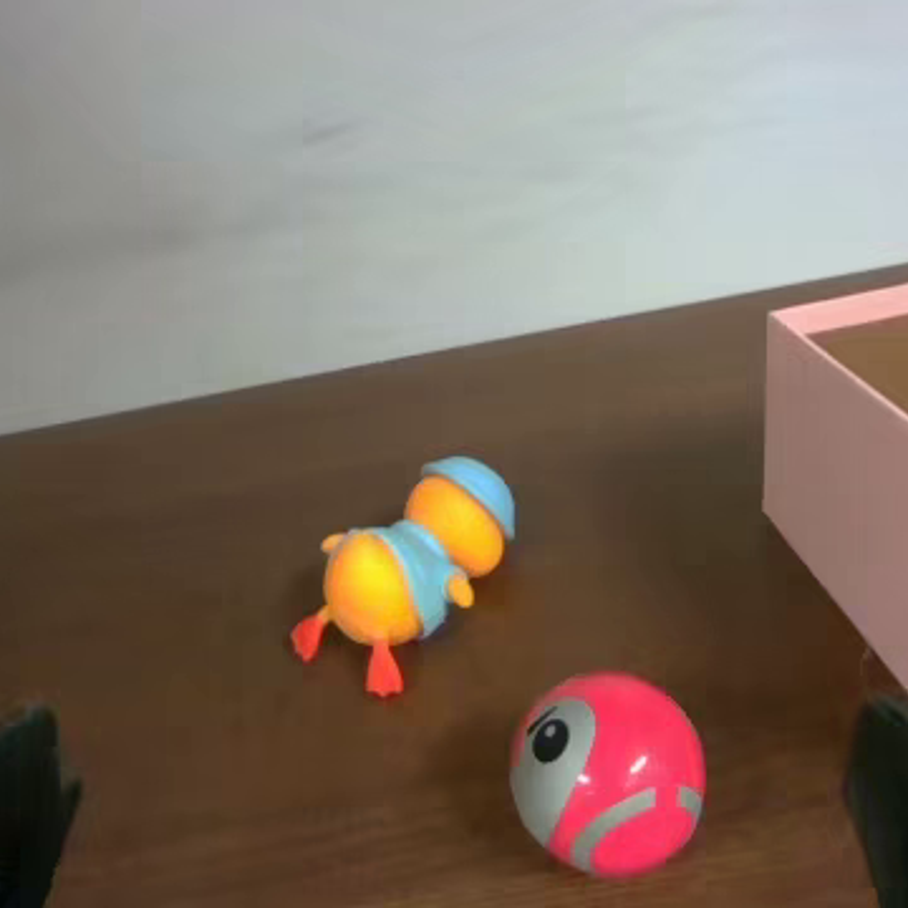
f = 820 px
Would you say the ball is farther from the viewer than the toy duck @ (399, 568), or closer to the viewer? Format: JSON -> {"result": "closer"}
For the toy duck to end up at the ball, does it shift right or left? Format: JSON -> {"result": "right"}
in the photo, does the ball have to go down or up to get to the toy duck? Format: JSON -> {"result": "up"}
